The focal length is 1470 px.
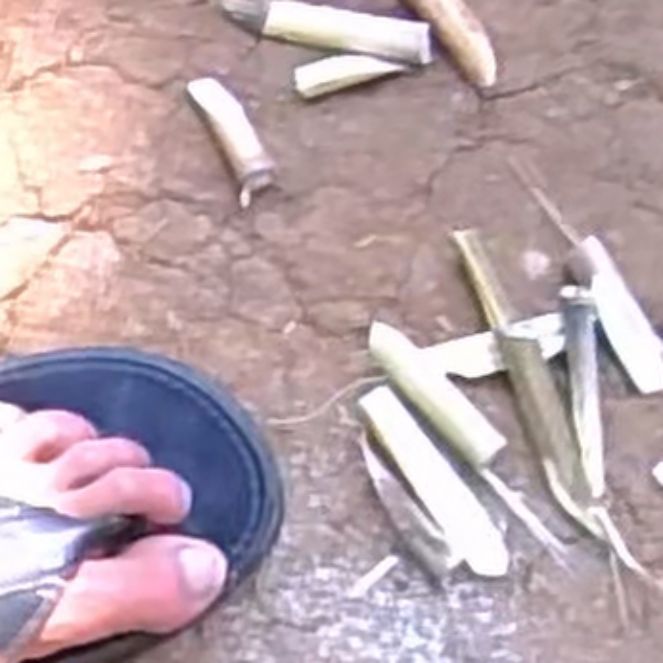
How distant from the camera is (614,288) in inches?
22.13

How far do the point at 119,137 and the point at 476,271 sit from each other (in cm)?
14.9

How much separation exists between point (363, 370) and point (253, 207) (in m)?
0.08

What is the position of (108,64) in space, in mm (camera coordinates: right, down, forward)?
(-90, -109, 586)

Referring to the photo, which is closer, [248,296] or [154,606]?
[154,606]

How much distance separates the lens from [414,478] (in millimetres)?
535

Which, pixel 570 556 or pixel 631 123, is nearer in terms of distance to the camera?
pixel 570 556

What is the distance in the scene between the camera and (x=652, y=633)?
53.2 centimetres

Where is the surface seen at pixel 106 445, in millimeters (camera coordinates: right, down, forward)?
(-78, 39, 503)

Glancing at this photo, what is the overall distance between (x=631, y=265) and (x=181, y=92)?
0.614 ft

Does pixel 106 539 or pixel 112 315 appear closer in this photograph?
pixel 106 539

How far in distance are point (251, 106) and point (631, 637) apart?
24.2 centimetres

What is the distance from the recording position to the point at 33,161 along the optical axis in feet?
1.88

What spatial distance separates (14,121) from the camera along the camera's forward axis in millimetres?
579

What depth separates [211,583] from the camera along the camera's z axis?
0.50 meters

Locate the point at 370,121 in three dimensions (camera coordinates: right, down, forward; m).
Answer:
(0.015, -0.083, 0.583)

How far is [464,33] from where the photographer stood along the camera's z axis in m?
0.58

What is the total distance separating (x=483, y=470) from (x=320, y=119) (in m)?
0.15

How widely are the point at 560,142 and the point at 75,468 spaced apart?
23.5 centimetres

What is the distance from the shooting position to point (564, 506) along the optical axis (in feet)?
1.78

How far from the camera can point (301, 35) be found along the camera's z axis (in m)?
0.59

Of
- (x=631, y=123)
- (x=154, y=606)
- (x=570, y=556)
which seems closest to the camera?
(x=154, y=606)

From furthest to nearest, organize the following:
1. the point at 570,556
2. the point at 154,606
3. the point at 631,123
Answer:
the point at 631,123 → the point at 570,556 → the point at 154,606
